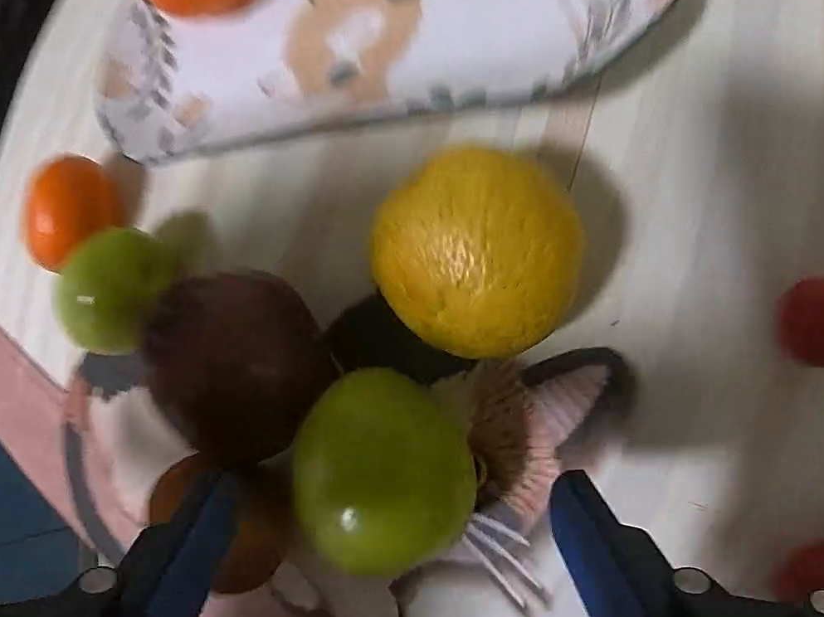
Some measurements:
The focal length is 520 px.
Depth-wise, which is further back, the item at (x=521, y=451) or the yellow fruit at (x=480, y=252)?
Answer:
The item at (x=521, y=451)
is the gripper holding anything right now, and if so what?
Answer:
no, it looks open and empty
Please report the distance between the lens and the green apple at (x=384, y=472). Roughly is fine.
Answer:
13 cm
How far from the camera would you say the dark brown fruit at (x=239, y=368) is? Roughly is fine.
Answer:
14 cm
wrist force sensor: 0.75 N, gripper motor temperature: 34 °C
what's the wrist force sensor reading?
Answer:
0.75 N
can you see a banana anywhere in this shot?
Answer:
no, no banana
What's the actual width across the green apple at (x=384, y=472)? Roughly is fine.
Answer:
6 cm
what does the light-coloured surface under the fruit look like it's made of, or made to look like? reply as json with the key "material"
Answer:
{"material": "wood or a wood-look print"}
